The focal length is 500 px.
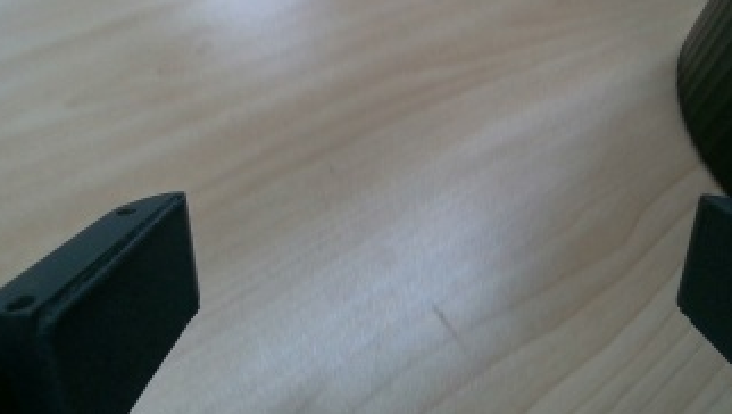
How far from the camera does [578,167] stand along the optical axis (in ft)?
0.64

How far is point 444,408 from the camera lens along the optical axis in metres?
0.15

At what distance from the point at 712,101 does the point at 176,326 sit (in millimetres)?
204

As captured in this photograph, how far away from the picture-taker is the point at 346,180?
0.635 feet

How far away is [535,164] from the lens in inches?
7.73

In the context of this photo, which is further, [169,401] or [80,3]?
[80,3]

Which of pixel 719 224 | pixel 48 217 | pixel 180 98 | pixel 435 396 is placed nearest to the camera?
pixel 719 224

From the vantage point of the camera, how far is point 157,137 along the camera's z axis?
20.6 centimetres

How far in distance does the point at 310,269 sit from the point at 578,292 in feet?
0.31

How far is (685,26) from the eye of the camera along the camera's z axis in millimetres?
234

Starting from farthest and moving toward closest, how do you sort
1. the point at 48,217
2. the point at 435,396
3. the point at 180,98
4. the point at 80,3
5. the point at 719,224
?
the point at 80,3
the point at 180,98
the point at 48,217
the point at 435,396
the point at 719,224

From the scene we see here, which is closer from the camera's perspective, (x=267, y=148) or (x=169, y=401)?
(x=169, y=401)

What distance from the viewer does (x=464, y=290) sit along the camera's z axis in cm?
17.2

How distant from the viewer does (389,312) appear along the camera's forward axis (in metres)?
0.17

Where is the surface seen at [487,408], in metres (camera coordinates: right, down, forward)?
(0.038, 0.063, 0.154)

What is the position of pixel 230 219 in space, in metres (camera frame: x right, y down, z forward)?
(-0.050, 0.004, 0.187)

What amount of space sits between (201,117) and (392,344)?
12.3 cm

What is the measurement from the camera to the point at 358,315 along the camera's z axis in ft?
0.55

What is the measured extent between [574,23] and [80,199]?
233mm

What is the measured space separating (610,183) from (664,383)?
0.248 ft

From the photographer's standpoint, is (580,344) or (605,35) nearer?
(580,344)

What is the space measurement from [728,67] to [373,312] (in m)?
0.16

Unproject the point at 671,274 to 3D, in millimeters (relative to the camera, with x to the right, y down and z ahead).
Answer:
(111, 24, 173)
